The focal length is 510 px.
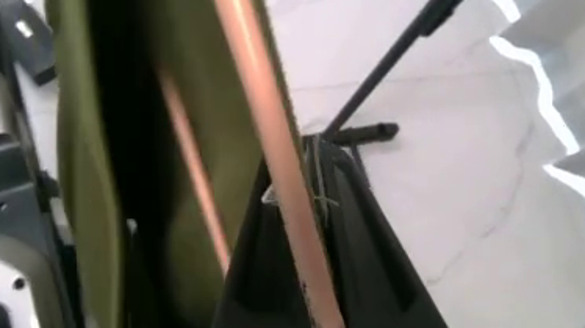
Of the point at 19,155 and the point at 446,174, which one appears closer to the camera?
the point at 19,155

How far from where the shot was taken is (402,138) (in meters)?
1.297

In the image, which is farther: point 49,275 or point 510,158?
point 510,158

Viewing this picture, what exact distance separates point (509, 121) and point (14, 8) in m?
1.241

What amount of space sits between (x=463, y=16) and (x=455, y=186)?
1.775 ft

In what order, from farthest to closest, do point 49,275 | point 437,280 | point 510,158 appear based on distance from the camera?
point 510,158, point 437,280, point 49,275

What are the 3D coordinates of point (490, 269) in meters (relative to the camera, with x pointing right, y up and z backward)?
(0.468, -0.251, -1.236)

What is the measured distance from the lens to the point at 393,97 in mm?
1336

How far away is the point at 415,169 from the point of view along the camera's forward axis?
127.4cm

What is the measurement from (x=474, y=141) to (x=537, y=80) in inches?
12.25

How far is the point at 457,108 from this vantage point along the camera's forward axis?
1383mm

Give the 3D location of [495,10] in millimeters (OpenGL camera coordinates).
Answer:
(600, 458, -1552)

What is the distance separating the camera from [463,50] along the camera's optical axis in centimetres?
146.6

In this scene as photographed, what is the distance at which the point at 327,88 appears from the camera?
128.2 centimetres

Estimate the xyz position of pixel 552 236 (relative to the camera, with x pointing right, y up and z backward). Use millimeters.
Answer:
(656, -184, -1322)

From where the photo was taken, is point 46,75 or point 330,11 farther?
point 330,11

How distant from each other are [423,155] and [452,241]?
0.222m

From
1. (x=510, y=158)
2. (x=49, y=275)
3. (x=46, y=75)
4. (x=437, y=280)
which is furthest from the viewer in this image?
(x=510, y=158)

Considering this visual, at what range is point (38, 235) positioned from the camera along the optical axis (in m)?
0.339

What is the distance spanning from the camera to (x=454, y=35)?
58.06 inches

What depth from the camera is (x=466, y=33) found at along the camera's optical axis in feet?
4.895

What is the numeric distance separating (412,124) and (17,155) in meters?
1.103

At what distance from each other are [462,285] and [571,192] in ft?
1.463
